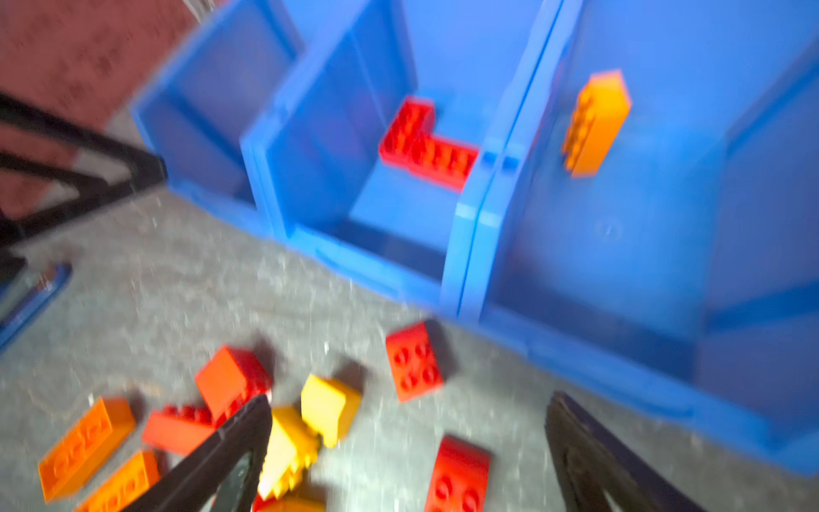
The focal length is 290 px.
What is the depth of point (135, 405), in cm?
26.2
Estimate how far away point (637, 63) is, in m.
0.22
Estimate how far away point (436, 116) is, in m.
0.30
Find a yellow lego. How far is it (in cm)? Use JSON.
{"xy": [604, 102], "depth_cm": 19.1}
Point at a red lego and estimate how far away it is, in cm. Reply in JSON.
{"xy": [416, 374], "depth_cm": 20.0}
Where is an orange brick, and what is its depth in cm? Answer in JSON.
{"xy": [100, 431], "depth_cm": 23.6}
